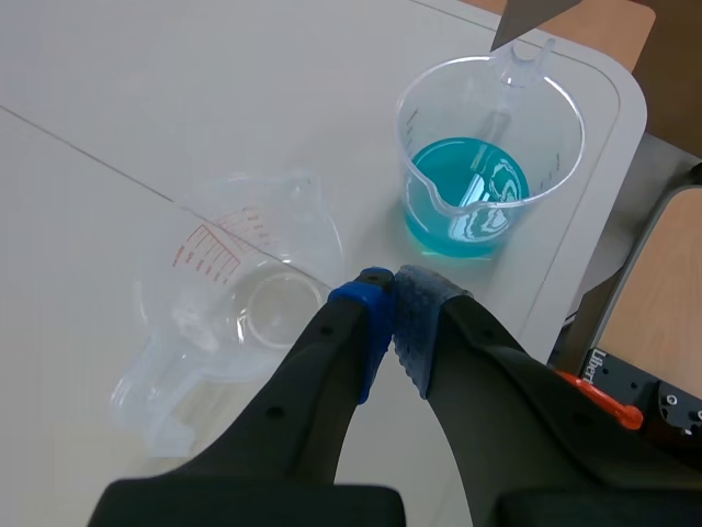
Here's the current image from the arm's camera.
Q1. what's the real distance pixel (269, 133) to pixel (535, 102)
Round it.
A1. The distance is about 18 cm.

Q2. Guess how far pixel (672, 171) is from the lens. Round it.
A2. 117 cm.

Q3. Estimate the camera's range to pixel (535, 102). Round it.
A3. About 23 cm.

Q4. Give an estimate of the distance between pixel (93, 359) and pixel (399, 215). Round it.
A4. 21 cm or so.

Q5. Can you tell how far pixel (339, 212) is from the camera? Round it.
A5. The camera is 29 cm from pixel (339, 212).

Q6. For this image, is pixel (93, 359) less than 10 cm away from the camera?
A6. no

